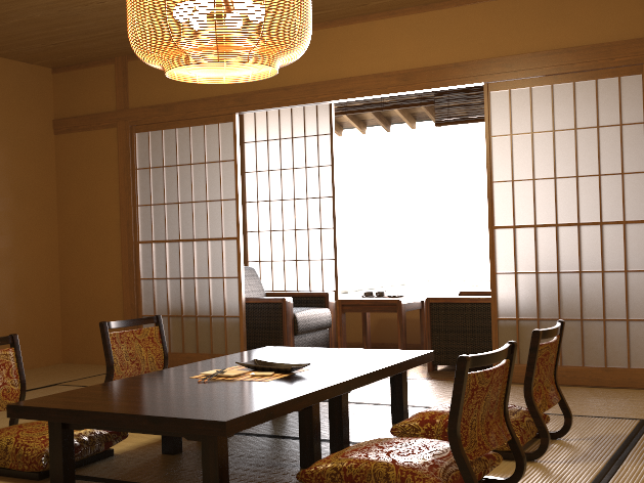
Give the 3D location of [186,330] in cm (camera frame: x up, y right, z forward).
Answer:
(-99, -152, 1011)

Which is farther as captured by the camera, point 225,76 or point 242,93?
point 242,93

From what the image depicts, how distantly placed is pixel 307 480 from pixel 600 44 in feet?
11.7

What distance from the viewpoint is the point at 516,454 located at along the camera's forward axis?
3.36m

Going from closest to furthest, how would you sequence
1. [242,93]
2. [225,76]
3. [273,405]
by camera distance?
[273,405]
[225,76]
[242,93]

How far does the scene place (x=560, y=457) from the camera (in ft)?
12.6

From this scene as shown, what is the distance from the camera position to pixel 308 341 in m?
7.33

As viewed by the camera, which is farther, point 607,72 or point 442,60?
point 442,60

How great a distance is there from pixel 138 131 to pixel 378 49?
2135 millimetres

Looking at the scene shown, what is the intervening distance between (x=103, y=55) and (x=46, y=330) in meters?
2.30

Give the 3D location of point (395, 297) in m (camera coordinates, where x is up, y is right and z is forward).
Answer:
(-0.43, 0.57, 7.06)

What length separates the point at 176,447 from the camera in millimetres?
4070

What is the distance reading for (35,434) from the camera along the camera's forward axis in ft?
12.5

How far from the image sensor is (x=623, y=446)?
401 centimetres

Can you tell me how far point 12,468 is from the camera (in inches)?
145

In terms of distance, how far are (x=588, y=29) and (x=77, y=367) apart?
4579 millimetres

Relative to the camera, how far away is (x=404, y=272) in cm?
1452

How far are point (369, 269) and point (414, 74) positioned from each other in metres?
8.81

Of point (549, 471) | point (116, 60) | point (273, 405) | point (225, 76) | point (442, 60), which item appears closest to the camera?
point (273, 405)

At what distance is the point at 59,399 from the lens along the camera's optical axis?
3484 millimetres

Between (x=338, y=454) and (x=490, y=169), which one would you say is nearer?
(x=338, y=454)

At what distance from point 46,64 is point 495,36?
3731mm

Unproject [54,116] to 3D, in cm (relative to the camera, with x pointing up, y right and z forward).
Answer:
(106, -226, 759)
